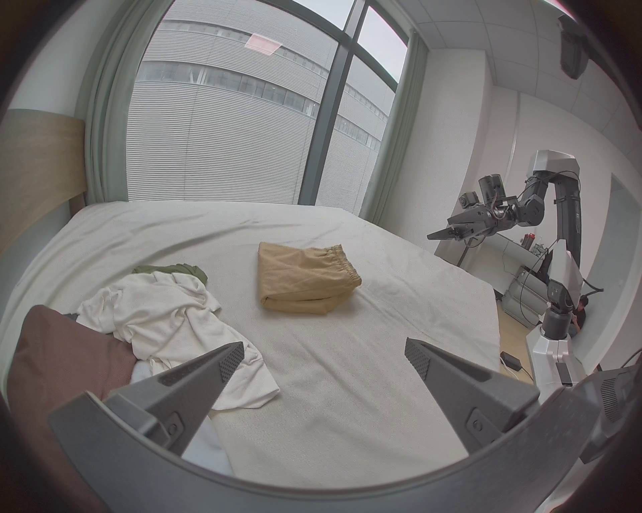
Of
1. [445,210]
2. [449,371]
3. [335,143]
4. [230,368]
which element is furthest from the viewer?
[445,210]

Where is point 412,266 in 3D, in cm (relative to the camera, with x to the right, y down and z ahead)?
(42.0, 4.2, 72.8)

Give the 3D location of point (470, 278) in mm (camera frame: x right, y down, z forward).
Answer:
(871, 123, 800)

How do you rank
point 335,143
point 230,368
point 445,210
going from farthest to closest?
point 445,210
point 335,143
point 230,368

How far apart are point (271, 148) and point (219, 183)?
0.47m

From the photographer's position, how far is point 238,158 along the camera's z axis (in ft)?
3.40

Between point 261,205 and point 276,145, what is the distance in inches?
21.39

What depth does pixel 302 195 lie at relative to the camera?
4.921 ft

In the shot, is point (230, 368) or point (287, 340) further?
point (287, 340)

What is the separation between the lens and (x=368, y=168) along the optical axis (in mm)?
1725

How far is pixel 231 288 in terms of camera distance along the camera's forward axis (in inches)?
13.65

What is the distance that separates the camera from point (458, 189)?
1.42 m

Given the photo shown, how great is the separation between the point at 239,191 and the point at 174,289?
3.655ft

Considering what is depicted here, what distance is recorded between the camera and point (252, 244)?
1.766ft

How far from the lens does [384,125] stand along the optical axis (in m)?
1.55

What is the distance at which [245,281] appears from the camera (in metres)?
0.38

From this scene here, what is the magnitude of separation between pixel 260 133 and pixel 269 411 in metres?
1.44

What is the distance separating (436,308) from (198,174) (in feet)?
4.63

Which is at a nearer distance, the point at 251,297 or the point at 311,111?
the point at 251,297

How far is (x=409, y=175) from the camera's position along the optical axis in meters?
1.77

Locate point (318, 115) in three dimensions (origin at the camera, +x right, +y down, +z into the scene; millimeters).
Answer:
(-12, -1199, 1208)

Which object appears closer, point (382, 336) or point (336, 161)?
point (382, 336)

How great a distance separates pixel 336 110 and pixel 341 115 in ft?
0.35
